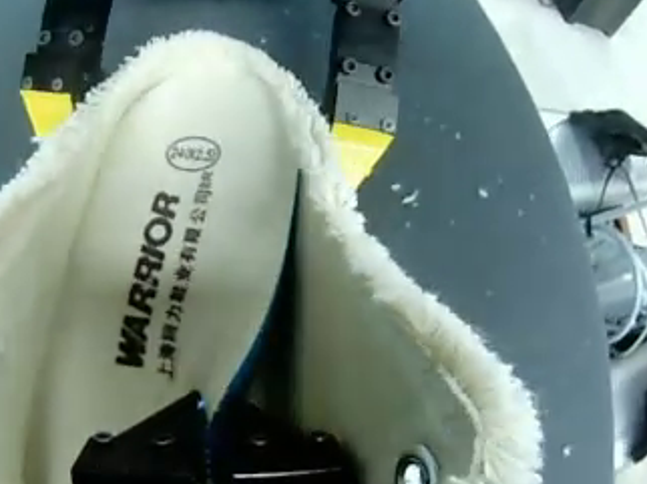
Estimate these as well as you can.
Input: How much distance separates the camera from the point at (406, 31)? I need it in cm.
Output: I'd estimate 20.3 centimetres.
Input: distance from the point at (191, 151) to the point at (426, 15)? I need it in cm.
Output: Close to 18.0 centimetres.
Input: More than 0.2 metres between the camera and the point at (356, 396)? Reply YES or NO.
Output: NO
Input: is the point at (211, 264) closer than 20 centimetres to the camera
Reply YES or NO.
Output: YES
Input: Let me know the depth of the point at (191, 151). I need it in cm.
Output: It's 10.4 centimetres away.
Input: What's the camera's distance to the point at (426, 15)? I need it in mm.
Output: Roughly 213 millimetres.
